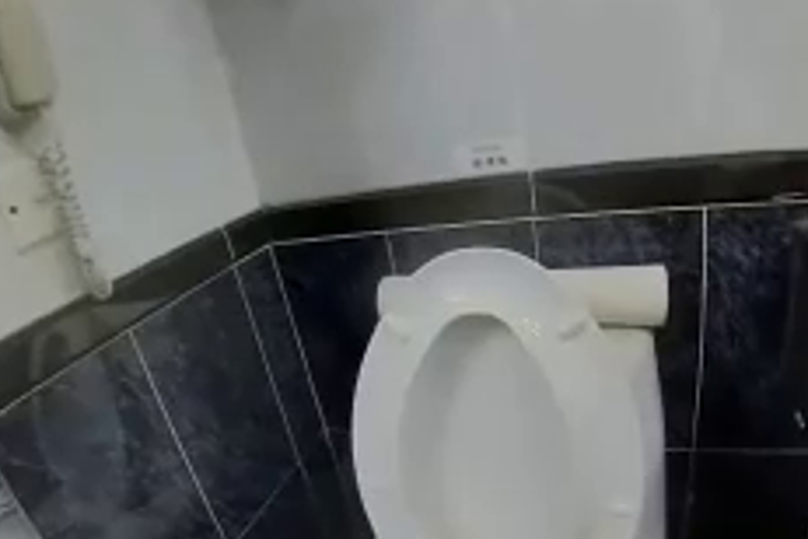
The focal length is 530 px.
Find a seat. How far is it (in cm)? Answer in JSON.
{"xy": [512, 404], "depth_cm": 60.6}
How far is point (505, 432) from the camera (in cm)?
62.0
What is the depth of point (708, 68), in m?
0.565
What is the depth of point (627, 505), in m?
0.537
